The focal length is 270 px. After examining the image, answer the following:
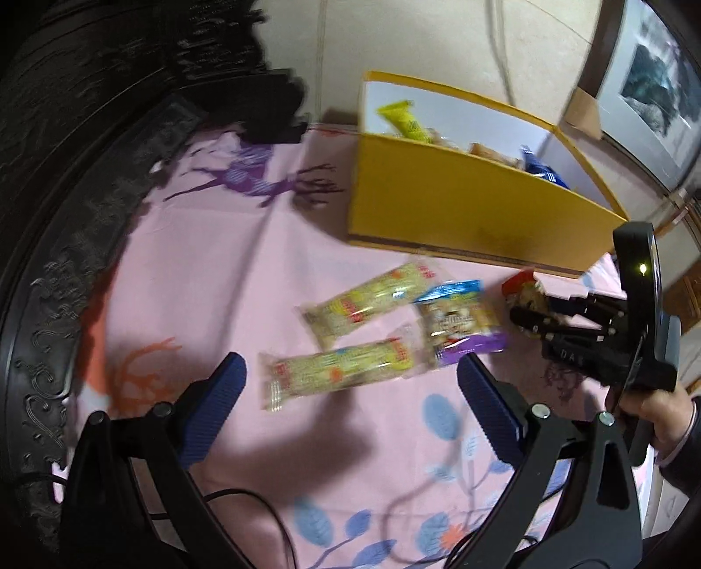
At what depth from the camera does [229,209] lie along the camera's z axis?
0.277 metres

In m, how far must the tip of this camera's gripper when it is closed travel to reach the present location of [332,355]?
0.053

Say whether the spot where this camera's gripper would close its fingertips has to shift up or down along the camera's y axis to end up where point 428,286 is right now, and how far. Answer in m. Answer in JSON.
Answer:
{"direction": "up", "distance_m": 0.028}

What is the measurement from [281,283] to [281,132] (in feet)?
0.846

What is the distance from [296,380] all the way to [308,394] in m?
0.015

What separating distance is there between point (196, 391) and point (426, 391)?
6.60 inches

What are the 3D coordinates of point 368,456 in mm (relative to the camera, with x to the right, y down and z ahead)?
(13, 126, 161)

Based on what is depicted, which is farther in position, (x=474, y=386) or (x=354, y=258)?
(x=354, y=258)

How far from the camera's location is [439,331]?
0.665 feet

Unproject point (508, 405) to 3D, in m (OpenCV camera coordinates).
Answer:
(0.053, 0.042, 0.070)

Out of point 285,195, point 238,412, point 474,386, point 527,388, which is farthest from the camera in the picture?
point 285,195

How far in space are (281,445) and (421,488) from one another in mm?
107

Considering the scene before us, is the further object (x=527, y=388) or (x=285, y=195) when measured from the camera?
(x=285, y=195)

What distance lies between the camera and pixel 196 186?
298 millimetres

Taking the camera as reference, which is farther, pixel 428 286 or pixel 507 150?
pixel 507 150

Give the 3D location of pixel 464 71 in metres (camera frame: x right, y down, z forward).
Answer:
(0.190, -0.343, 0.315)

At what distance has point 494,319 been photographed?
20.7 centimetres

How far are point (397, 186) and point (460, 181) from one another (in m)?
0.050

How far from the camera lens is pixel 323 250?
0.255 metres

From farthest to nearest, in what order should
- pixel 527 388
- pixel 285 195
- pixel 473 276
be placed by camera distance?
pixel 285 195 → pixel 473 276 → pixel 527 388

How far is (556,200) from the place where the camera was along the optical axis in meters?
0.177

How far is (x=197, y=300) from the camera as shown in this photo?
0.702 feet

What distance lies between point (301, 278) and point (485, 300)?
0.547 ft

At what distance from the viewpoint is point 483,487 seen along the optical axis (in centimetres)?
14.4

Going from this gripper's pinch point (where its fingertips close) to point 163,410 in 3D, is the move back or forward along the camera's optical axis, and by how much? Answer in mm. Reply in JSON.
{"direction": "back", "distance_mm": 67}

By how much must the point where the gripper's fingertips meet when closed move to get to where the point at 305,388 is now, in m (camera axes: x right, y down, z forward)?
(-0.029, 0.039, 0.038)

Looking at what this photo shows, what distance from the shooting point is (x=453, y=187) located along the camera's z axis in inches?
7.41
